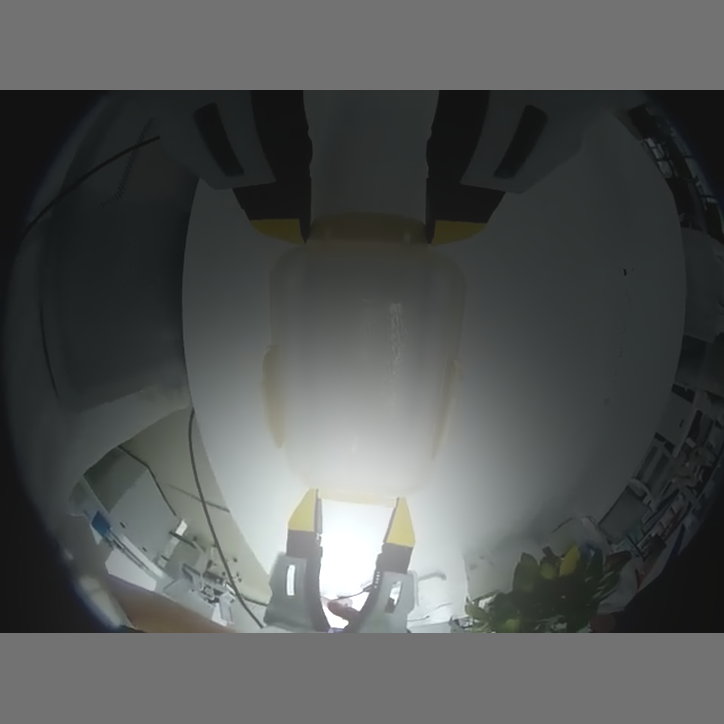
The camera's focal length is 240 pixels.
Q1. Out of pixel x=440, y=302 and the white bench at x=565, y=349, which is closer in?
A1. pixel x=440, y=302

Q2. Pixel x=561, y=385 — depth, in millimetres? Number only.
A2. 228

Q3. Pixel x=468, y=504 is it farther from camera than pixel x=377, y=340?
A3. yep

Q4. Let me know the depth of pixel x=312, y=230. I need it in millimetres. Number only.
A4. 105

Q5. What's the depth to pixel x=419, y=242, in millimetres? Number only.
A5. 106

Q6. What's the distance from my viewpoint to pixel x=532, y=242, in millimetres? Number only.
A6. 185

